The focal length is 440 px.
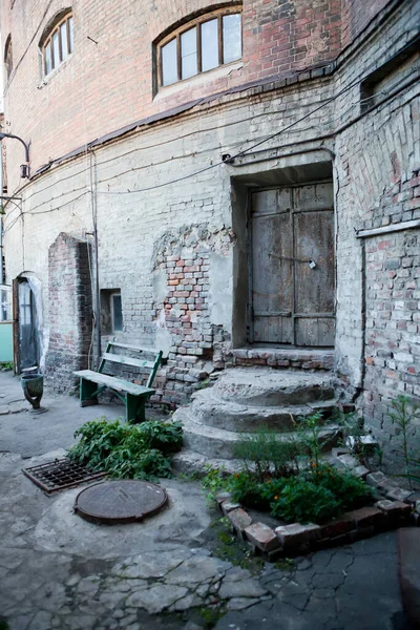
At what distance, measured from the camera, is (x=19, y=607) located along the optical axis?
8.42 feet

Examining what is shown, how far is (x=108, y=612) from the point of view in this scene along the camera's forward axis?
2520 millimetres

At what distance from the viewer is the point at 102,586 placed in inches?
108

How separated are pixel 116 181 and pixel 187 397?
387 centimetres

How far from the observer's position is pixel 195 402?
520 centimetres

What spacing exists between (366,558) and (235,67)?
19.3 feet

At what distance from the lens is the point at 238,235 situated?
6098 mm

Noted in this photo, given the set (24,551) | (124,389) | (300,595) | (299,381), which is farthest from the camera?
(124,389)

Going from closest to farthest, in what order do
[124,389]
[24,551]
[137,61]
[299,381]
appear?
[24,551] → [299,381] → [124,389] → [137,61]

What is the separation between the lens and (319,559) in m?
2.96

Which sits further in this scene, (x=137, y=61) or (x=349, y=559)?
(x=137, y=61)

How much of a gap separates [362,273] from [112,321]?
4985 mm

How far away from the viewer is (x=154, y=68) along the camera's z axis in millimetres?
6914

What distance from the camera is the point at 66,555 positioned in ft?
10.2

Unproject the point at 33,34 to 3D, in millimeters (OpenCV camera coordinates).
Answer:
(-3969, -6301, 9805)

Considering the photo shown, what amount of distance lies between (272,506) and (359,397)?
6.11 feet

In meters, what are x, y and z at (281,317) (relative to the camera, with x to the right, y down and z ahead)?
(1.00, 0.04, 6.10)

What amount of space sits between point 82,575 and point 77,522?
756 mm

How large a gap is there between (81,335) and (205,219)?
3.38m

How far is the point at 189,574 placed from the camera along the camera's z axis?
2.85 metres

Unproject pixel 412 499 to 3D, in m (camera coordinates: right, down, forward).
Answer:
(1.57, 1.43, 3.39)

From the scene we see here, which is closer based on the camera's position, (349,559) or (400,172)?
(349,559)

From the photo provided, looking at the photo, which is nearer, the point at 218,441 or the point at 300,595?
the point at 300,595
